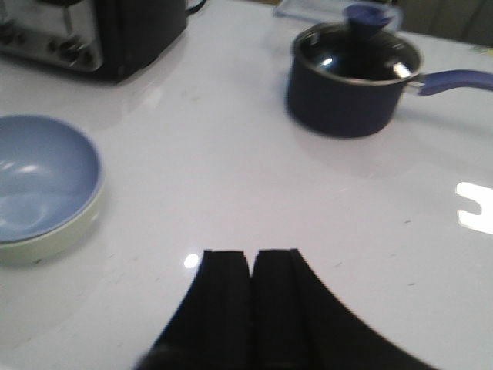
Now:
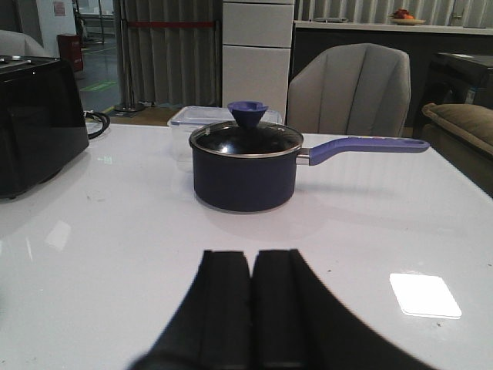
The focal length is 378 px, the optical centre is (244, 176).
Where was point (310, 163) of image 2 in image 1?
[419, 93]
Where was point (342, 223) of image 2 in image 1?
[437, 168]
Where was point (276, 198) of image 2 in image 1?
[370, 127]
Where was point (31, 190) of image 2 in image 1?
[134, 73]
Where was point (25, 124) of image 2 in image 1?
[131, 8]
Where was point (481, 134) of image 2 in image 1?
out of view
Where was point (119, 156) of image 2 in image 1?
[216, 42]
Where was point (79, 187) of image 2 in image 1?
[177, 77]
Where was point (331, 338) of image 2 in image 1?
on the gripper
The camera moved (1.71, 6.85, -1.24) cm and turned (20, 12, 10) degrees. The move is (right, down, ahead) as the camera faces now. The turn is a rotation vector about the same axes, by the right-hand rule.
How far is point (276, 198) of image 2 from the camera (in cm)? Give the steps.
Match in image 1: (370, 127)
Lens distortion: small
With the camera's turn undone = (370, 127) rotated by (-20, -12, -10) degrees = (288, 246)
Disparity in y = 246 - 198 = 48 px
Pixels from centre = 246 - 176 = 70 px
Depth = (focal length * move down - pixels from centre * move ahead) / disparity = (378 * 6.85 - 70 * (-1.24)) / 48 = (2589.3 - (-86.8)) / 48 = 2676.1 / 48 = 55.8 cm
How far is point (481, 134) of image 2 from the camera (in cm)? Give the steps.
Match in image 1: out of view, so can't triangulate
Depth by eye ~ 131.9 cm
